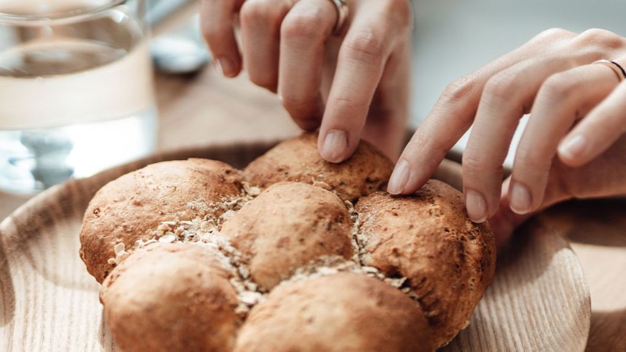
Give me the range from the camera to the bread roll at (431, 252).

That's 15.3 in.

